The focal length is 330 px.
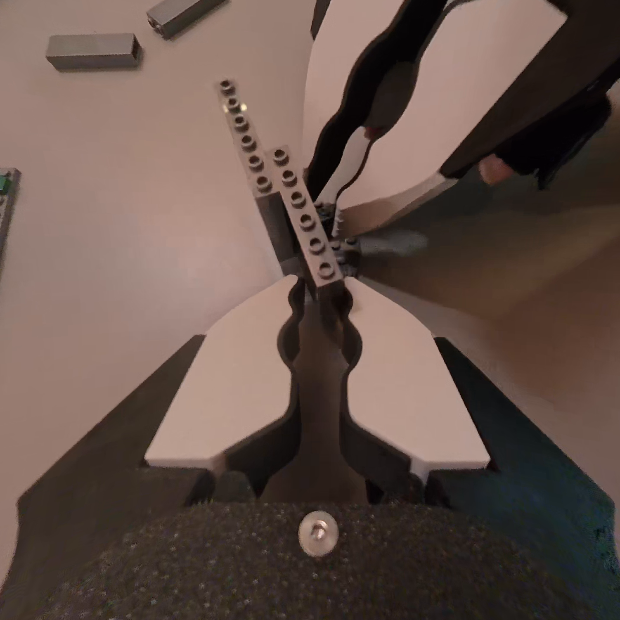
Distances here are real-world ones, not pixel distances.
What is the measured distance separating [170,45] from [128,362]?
0.617ft

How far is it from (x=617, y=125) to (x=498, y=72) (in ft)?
0.506

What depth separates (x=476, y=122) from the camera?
0.284 feet

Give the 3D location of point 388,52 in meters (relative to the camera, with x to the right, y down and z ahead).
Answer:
(0.025, -0.083, 0.104)

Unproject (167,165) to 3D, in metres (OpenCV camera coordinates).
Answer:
(-0.075, -0.077, 0.179)

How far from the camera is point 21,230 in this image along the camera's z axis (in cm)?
17.3

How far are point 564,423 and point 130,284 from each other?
203 millimetres

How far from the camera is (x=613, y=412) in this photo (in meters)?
0.135

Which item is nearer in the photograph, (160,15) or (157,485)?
(157,485)

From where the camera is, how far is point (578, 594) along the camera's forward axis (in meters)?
0.046

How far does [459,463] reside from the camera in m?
0.063

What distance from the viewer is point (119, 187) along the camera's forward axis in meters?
0.177

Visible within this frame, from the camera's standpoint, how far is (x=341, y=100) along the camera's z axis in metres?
0.113

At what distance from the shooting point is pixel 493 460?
0.206 ft

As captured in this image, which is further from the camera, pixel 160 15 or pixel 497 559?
pixel 160 15

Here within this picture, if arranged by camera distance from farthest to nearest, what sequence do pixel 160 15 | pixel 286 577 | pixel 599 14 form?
pixel 160 15, pixel 599 14, pixel 286 577

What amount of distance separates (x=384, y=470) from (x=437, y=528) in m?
0.019

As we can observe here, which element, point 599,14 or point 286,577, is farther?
point 599,14

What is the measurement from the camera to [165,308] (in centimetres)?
15.9

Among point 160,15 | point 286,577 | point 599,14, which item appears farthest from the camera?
point 160,15

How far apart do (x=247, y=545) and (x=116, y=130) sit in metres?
0.214

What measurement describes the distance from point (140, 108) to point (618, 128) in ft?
0.861

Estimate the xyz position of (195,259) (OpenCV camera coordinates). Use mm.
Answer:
(-56, -25, 164)
